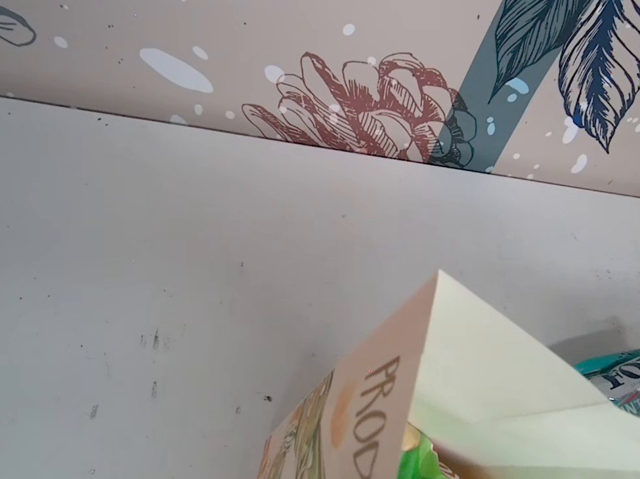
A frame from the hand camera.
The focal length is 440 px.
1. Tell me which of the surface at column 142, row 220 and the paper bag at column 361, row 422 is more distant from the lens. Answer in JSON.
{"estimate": "surface at column 142, row 220"}
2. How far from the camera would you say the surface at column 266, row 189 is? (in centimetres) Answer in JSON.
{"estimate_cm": 46.1}
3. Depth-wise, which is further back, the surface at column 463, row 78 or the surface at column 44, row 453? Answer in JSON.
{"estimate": "surface at column 463, row 78"}
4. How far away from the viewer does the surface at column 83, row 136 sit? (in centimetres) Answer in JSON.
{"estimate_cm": 45.4}
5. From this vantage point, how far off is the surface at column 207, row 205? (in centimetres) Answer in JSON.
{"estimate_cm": 44.0}
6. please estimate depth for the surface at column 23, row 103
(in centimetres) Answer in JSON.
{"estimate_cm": 46.1}
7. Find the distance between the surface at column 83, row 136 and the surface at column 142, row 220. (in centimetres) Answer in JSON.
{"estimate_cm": 10.3}
